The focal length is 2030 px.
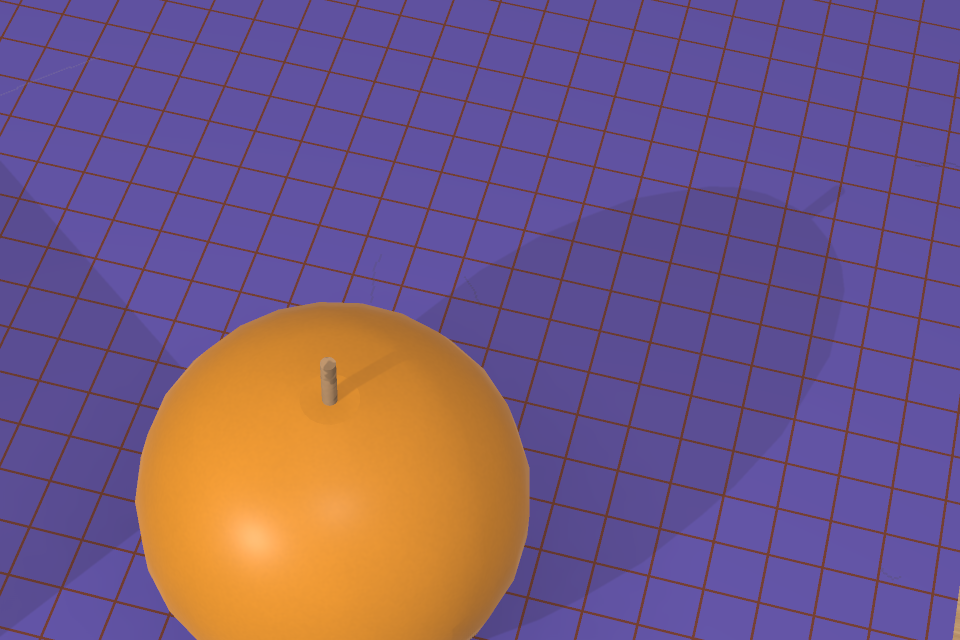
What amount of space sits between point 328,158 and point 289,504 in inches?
5.17

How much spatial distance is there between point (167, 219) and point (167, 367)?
0.121 feet

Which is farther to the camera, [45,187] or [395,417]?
[45,187]

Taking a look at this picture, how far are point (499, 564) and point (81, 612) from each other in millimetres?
84

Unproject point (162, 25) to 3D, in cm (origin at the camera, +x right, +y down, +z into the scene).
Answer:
(-7.1, -6.6, 45.1)

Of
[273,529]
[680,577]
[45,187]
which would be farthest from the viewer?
[45,187]

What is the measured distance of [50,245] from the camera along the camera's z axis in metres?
0.415

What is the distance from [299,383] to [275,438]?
10 millimetres

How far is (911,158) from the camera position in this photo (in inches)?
17.18

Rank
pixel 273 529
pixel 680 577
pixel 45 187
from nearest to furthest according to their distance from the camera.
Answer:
pixel 273 529 → pixel 680 577 → pixel 45 187

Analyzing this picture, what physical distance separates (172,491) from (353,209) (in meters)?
0.113

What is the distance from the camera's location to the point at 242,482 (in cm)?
31.8

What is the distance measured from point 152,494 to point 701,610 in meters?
0.106

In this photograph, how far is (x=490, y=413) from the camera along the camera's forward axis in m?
0.335

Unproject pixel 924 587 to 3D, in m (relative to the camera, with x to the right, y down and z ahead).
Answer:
(0.083, 0.050, 0.376)

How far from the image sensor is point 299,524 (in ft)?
1.034

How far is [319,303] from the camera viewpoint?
1.136ft

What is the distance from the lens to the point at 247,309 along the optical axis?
40.8 centimetres

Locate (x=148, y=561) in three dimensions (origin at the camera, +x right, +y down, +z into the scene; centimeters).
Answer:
(-5.5, 4.0, 33.8)

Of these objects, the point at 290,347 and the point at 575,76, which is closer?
the point at 290,347

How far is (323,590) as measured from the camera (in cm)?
31.7

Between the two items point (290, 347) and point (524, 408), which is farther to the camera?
point (524, 408)

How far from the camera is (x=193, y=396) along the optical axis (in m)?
0.331
